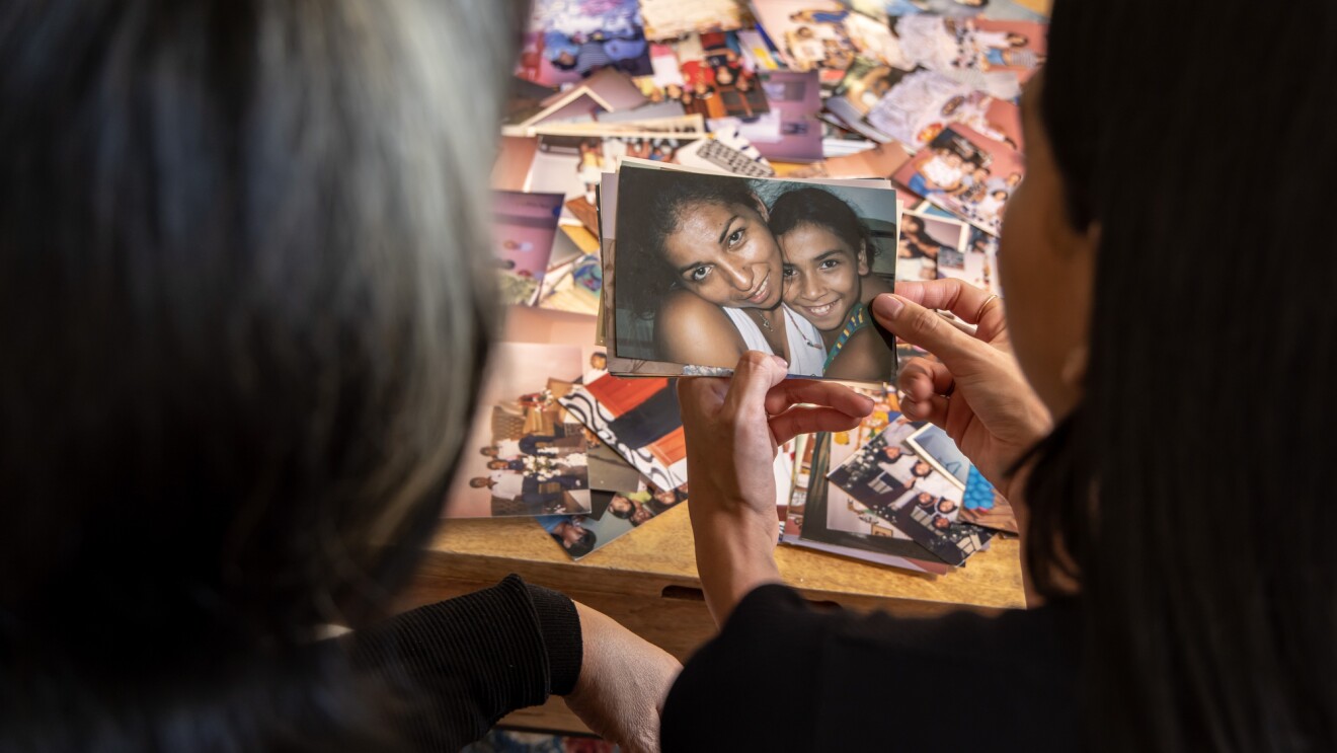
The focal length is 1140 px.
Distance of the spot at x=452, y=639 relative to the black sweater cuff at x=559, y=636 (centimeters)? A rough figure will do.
7 centimetres

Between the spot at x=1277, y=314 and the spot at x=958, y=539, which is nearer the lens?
The spot at x=1277, y=314

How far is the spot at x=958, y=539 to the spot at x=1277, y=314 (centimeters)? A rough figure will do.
35 centimetres

